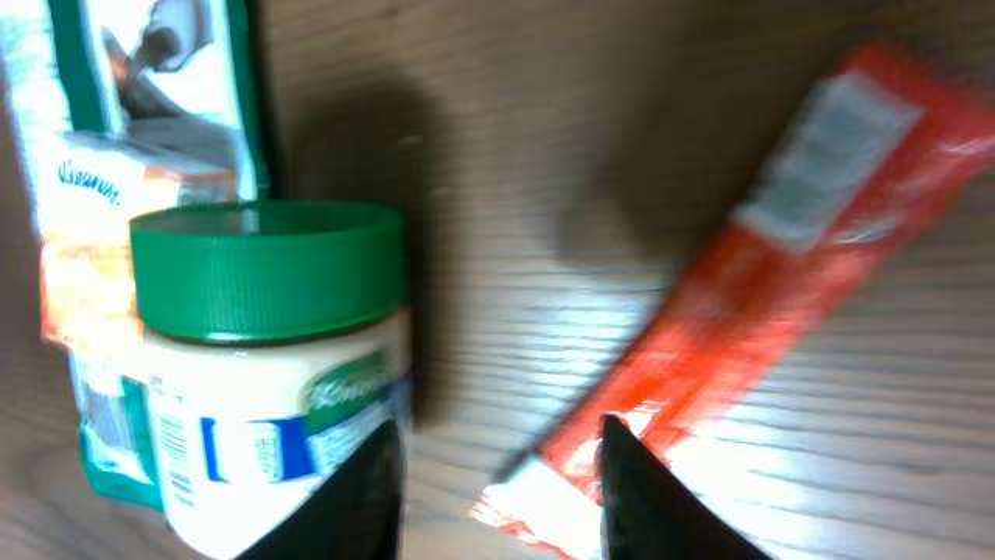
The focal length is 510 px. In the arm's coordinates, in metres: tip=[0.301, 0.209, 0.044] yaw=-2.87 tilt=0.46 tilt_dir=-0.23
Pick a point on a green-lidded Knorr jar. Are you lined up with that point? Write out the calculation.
Green-lidded Knorr jar: pixel (271, 287)
Where the gripper would land: (570, 362)
Error right in the image ≈ -0.050 m
Error up in the image ≈ 0.029 m
Image right, in the arm's axes = (cos(yaw), sin(yaw)) = (cos(-2.87), sin(-2.87)) = (-0.963, -0.268)
Image up, in the arm's axes = (-sin(yaw), cos(yaw)) = (0.268, -0.963)
Move = error right · image right + error up · image up = -0.050 · (-0.963, -0.268) + 0.029 · (0.268, -0.963) = (0.056, -0.015) m
Goal = tip + move = (0.301, 0.209) + (0.056, -0.015) = (0.357, 0.194) m
Distance to move = √(0.056² + (-0.015)²) = 0.058 m
Lined up (within 0.02 m)? 0.058 ≥ 0.02, so no
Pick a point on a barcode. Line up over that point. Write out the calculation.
Barcode: pixel (171, 425)
Where the gripper would land: (570, 362)
Error right in the image ≈ -0.076 m
Error up in the image ≈ -0.004 m
Image right, in the arm's axes = (cos(yaw), sin(yaw)) = (cos(-2.87), sin(-2.87)) = (-0.963, -0.268)
Image up, in the arm's axes = (-sin(yaw), cos(yaw)) = (0.268, -0.963)
Move = error right · image right + error up · image up = -0.076 · (-0.963, -0.268) + (-0.004) · (0.268, -0.963) = (0.072, 0.024) m
Goal = tip + move = (0.301, 0.209) + (0.072, 0.024) = (0.373, 0.233) m
Distance to move = √(0.072² + 0.024²) = 0.076 m
Lined up before the move (within 0.02 m)? 0.076 ≥ 0.02, so no
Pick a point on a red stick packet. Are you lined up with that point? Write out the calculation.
Red stick packet: pixel (890, 140)
Where the gripper would land: (570, 362)
Error right in the image ≈ 0.066 m
Error up in the image ≈ 0.061 m
Image right, in the arm's axes = (cos(yaw), sin(yaw)) = (cos(-2.87), sin(-2.87)) = (-0.963, -0.268)
Image up, in the arm's axes = (-sin(yaw), cos(yaw)) = (0.268, -0.963)
Move = error right · image right + error up · image up = 0.066 · (-0.963, -0.268) + 0.061 · (0.268, -0.963) = (-0.047, -0.076) m
Goal = tip + move = (0.301, 0.209) + (-0.047, -0.076) = (0.254, 0.133) m
Distance to move = √((-0.047)² + (-0.076)²) = 0.089 m
Lined up (within 0.02 m)? 0.089 ≥ 0.02, so no
